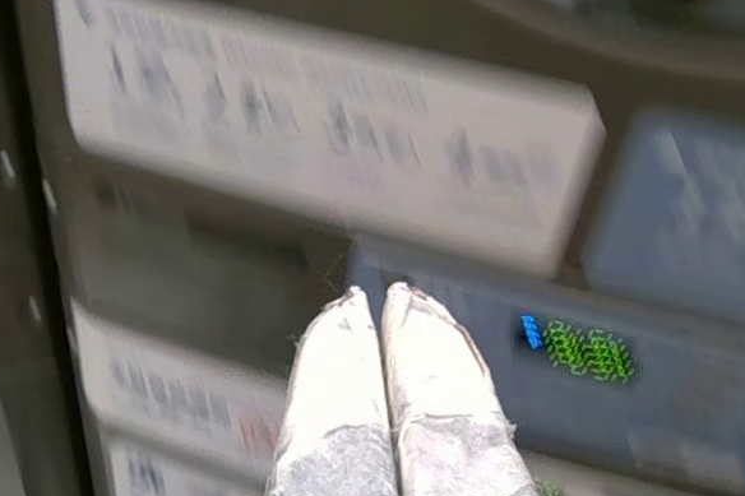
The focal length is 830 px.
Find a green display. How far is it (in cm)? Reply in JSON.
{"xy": [590, 352], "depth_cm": 46.3}
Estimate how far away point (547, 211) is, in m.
0.414
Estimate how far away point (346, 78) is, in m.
0.404
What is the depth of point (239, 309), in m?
0.529
